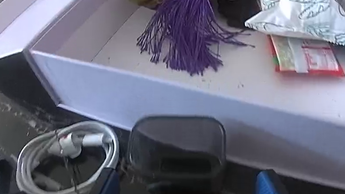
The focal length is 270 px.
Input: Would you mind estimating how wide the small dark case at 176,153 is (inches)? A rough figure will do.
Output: Around 2 inches.
